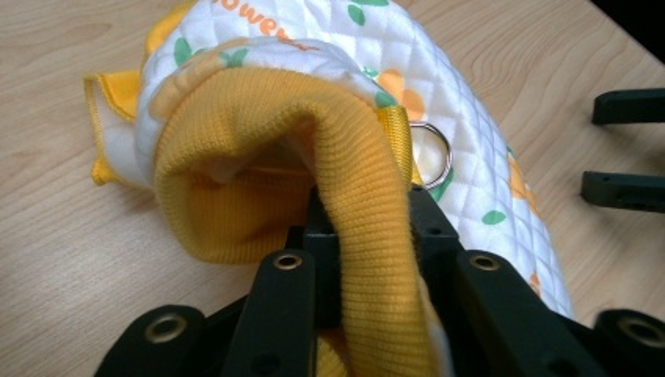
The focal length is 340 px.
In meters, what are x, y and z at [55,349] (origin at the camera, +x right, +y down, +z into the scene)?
(-0.103, 0.059, 0.125)

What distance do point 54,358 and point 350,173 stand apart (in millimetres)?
135

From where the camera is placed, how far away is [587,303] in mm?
182

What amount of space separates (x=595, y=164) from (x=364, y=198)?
229 mm

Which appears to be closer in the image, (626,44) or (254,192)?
(254,192)

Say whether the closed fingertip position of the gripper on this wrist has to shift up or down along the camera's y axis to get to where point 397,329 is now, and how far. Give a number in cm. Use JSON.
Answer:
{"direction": "down", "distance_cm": 1.9}

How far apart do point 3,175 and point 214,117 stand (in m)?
0.132

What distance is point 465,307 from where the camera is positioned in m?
0.066

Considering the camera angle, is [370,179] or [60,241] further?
[60,241]

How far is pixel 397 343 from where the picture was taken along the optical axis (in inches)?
2.51

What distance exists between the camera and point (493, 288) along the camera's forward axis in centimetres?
6.4

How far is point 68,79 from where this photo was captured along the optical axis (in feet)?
0.553

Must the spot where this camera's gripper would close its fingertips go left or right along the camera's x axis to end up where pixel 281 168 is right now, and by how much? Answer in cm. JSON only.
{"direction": "left", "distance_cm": 2.6}

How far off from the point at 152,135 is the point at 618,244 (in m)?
0.251

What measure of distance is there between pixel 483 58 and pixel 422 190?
0.189 metres

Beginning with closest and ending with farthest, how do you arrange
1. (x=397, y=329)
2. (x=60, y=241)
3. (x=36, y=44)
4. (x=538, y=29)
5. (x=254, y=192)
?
(x=397, y=329) < (x=254, y=192) < (x=60, y=241) < (x=36, y=44) < (x=538, y=29)

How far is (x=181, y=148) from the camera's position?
80 mm

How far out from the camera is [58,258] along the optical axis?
13.7cm

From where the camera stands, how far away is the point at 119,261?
0.141 metres

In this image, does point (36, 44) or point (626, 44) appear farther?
point (626, 44)

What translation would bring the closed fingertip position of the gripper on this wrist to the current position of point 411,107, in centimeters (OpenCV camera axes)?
(1.8, -3.5, 0.3)

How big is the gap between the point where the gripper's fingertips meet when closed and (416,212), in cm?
2.8

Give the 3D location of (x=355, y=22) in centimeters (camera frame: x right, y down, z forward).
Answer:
(0.8, -5.6, 11.5)

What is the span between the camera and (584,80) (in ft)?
0.850

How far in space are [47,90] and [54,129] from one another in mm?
23

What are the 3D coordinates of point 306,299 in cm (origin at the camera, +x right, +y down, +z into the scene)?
(-0.5, 2.0, 6.1)

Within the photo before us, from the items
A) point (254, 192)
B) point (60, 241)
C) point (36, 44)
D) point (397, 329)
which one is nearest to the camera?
point (397, 329)
